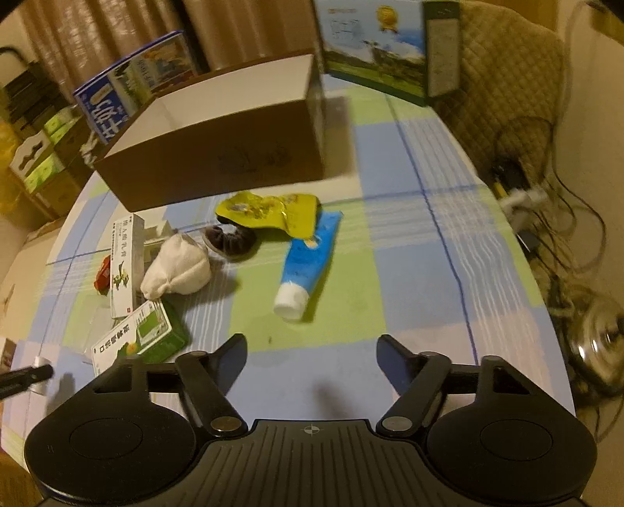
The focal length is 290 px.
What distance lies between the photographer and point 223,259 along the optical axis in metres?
0.330

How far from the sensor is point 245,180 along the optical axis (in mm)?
377

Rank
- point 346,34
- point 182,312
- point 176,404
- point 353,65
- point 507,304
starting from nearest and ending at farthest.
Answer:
point 176,404 < point 507,304 < point 182,312 < point 346,34 < point 353,65

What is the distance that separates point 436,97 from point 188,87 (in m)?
0.480

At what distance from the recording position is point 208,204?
0.392 metres

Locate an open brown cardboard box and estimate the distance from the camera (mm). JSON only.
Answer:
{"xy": [218, 164], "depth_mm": 351}

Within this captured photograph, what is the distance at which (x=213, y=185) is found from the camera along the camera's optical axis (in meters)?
0.384

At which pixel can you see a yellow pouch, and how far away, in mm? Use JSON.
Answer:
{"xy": [269, 211], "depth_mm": 320}

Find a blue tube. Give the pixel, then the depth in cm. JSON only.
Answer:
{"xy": [312, 259], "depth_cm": 28.5}

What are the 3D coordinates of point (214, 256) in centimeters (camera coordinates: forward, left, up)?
(33.5, 11.7, 1.6)

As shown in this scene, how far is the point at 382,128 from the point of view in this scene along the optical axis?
419 mm

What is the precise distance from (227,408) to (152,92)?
705mm

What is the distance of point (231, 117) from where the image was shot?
0.291 meters

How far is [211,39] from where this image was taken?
107.3 cm

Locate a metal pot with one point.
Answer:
(599,347)

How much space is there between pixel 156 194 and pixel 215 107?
24.3 centimetres

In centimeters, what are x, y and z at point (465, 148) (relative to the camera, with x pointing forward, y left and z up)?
(67.0, -41.8, 33.1)

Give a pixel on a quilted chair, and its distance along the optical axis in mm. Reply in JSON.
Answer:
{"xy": [507, 86], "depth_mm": 509}

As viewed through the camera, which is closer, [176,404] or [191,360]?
[191,360]

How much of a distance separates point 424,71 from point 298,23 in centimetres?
110.0

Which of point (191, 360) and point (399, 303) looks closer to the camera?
point (191, 360)

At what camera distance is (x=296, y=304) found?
0.250m
